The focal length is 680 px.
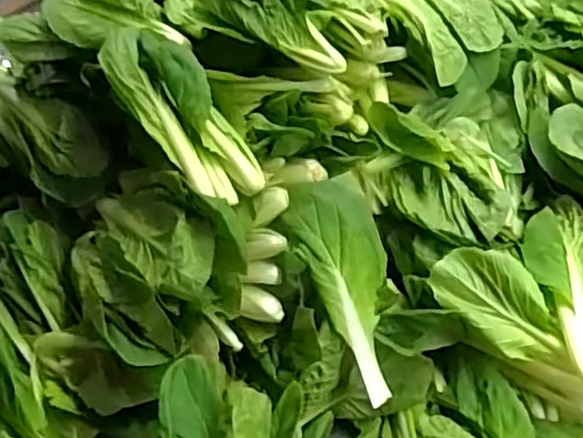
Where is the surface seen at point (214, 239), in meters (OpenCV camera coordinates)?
(-0.052, 0.014, 0.466)

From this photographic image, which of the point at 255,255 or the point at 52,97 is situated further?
the point at 52,97

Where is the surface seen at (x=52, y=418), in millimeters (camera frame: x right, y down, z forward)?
(-179, 149, 512)

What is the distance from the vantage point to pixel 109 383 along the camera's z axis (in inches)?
19.26

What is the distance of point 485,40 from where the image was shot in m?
0.535

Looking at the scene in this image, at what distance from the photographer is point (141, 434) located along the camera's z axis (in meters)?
0.469

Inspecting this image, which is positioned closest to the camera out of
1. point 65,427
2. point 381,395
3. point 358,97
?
point 381,395

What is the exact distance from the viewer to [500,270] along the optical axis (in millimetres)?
458

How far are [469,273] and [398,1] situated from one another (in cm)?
24.0

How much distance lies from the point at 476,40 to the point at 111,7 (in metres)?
0.295

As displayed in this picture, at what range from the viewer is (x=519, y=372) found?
1.529 ft

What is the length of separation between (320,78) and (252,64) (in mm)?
75

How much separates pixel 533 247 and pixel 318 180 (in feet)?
0.532

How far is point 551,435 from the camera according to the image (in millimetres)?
459

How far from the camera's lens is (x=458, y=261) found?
1.566ft

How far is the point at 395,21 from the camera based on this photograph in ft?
1.846

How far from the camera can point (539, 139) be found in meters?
0.514

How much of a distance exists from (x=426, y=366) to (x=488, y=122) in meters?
0.206

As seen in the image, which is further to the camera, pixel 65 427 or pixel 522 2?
pixel 522 2

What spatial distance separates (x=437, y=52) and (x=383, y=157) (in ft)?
0.307

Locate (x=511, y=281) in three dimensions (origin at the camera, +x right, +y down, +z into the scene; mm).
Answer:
(148, 42, 454)

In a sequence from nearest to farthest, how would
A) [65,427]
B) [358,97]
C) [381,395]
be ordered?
[381,395]
[65,427]
[358,97]
